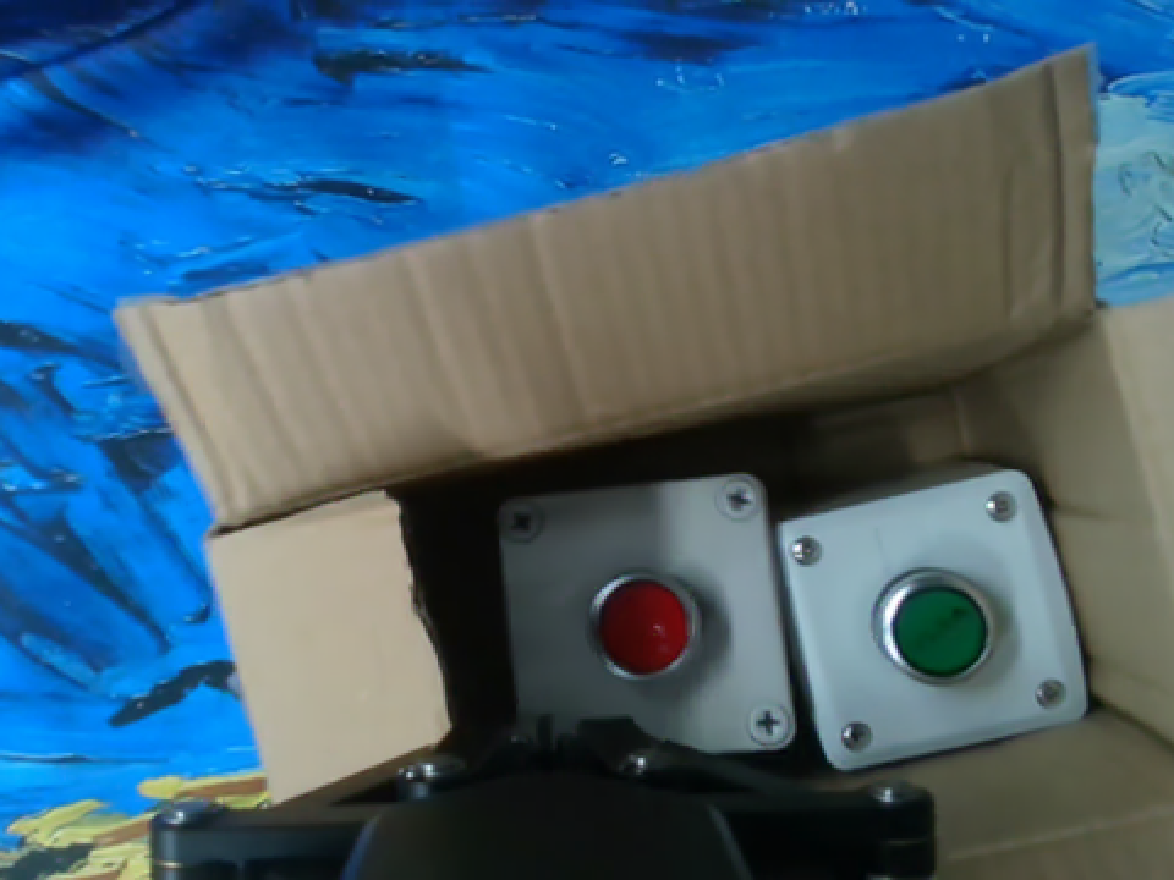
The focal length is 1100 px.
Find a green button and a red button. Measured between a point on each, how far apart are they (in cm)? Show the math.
Green button: pixel (937, 624), depth: about 29.2 cm
Red button: pixel (644, 619), depth: about 28.8 cm
Difference across the image: about 7.7 cm
Depth difference = 29.2 - 28.8 = 0.4 cm
Straight-line distance = sqrt(difference across the image^2 + depth difference^2) = sqrt(7.7^2 + 0.4^2) = 7.7 cm
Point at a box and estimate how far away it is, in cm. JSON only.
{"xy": [803, 316], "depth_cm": 23.7}
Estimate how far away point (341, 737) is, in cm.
25.2
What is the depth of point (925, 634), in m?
0.292
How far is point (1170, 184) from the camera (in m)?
0.376
